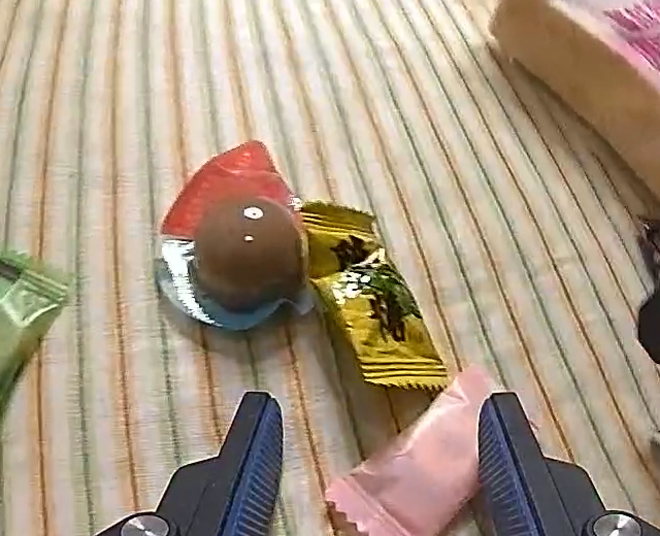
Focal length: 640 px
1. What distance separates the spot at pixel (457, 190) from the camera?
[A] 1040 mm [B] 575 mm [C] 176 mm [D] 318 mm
C
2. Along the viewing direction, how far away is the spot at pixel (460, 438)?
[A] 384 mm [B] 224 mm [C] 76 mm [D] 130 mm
D
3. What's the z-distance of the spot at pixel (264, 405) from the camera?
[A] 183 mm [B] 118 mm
B
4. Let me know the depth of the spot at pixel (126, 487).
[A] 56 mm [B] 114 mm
B
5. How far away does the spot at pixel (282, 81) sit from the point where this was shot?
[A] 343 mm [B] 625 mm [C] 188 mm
C
